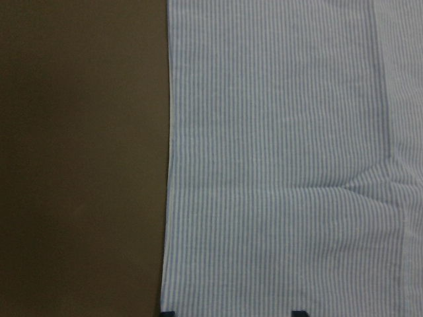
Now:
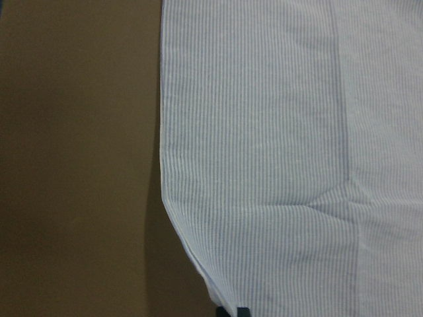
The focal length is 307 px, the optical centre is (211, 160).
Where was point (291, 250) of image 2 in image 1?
[327, 239]
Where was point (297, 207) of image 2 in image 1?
[331, 189]
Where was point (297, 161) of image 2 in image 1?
[330, 136]
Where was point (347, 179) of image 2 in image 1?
[389, 156]
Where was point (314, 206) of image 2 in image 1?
[351, 188]
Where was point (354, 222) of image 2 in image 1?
[398, 205]
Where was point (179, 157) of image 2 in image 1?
[194, 135]
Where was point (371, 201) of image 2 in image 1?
[416, 180]
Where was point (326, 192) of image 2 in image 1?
[365, 171]
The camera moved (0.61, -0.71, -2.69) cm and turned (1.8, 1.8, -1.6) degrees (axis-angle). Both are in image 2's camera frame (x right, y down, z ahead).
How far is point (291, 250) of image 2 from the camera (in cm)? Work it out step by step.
Same point in image 1: (327, 239)
Lens distortion: small
Corrected for the turn = (327, 239) rotated by (-1.8, -1.8, 1.6) degrees = (315, 252)
Disparity in x = 315 - 291 = 24 px
Pixels from centre = 315 - 211 = 104 px
Depth = (focal length · move right - pixels from centre · move ahead) / disparity = (307 · 0.61 - 104 · (-2.69)) / 24 = (187.27 - (-279.76)) / 24 = 467.03 / 24 = 19.5 cm
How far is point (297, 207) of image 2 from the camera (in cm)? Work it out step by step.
Same point in image 1: (331, 189)
Lens distortion: small
Corrected for the turn = (331, 189) rotated by (-1.8, -1.8, 1.6) degrees = (319, 202)
Disparity in x = 319 - 297 = 22 px
Pixels from centre = 319 - 211 = 108 px
Depth = (focal length · move right - pixels from centre · move ahead) / disparity = (307 · 0.61 - 108 · (-2.69)) / 22 = (187.27 - (-290.52)) / 22 = 477.79 / 22 = 21.7 cm
